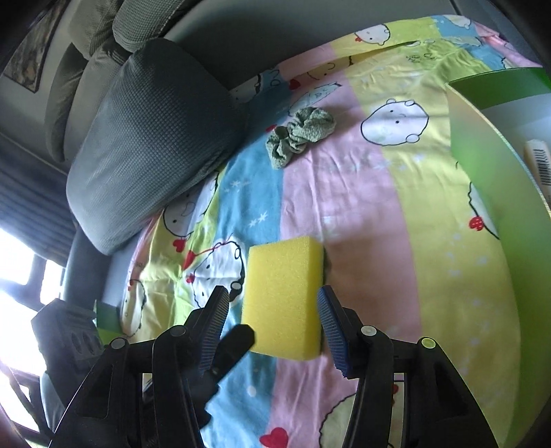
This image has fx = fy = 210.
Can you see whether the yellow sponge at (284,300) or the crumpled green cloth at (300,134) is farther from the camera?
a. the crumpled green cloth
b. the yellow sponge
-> a.
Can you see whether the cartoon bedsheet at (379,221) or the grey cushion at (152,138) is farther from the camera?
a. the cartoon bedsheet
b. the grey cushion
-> b.
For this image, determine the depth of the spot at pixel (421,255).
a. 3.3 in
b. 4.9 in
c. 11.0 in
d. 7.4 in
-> b.
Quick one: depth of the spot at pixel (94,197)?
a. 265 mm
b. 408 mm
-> b.
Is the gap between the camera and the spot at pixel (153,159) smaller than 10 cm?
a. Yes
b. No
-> b.
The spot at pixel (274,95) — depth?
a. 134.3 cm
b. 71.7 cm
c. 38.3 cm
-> c.
